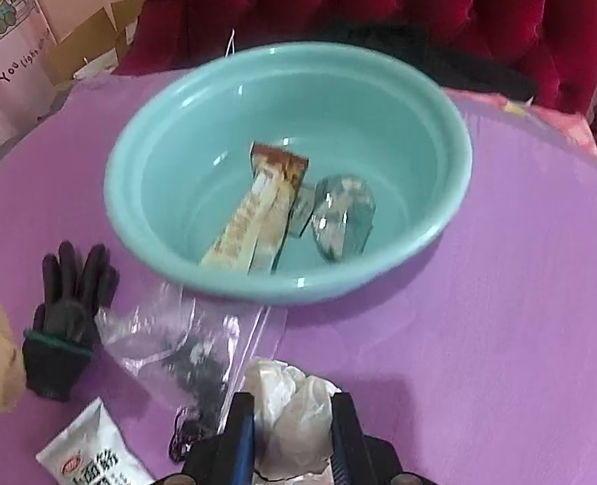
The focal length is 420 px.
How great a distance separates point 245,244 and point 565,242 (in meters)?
0.278

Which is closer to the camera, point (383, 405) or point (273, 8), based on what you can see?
point (383, 405)

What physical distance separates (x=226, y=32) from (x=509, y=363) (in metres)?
1.044

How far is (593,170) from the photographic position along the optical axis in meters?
0.367

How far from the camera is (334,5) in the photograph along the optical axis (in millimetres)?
922

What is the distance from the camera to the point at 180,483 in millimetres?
73

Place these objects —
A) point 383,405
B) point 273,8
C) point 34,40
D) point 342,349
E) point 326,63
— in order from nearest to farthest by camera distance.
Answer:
point 383,405, point 342,349, point 326,63, point 273,8, point 34,40

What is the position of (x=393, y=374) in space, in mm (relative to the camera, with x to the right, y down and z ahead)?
(66, 90, 274)

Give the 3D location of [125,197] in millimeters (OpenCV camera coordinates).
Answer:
(-123, -35, 280)

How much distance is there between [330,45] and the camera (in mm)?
369

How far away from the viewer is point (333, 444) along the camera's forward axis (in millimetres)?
102

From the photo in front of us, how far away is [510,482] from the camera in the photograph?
0.214 m

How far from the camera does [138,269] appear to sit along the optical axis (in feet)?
1.152

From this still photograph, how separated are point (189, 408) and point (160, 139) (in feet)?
0.738

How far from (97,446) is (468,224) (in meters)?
0.345

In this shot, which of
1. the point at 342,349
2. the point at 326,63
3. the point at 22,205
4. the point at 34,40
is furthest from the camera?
the point at 34,40

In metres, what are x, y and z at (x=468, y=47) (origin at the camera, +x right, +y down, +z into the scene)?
(0.409, -0.489, 0.881)

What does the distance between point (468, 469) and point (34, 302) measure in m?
0.393

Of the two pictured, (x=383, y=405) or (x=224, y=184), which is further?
(x=224, y=184)

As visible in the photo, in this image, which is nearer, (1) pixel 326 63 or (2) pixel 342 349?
(2) pixel 342 349

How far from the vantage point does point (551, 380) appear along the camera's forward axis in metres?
0.250

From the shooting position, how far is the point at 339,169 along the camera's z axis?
1.290ft

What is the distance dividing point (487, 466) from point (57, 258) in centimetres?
41.3
